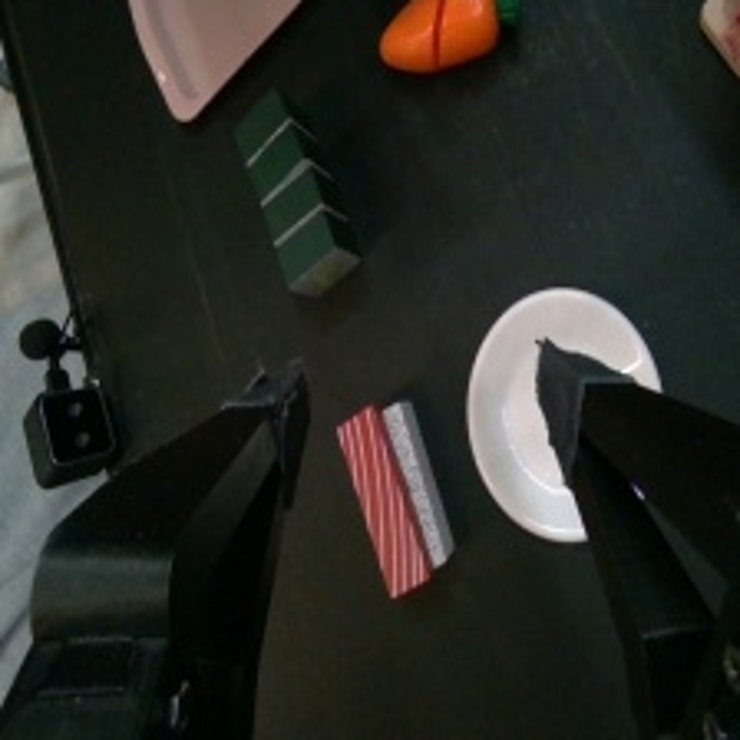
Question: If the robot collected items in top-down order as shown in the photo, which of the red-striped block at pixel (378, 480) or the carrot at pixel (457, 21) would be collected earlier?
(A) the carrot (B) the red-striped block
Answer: (A) the carrot

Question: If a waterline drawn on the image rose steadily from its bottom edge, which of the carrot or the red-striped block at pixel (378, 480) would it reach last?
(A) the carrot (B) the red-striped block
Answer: (A) the carrot

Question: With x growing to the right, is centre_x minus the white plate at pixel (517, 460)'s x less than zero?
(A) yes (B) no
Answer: (A) yes

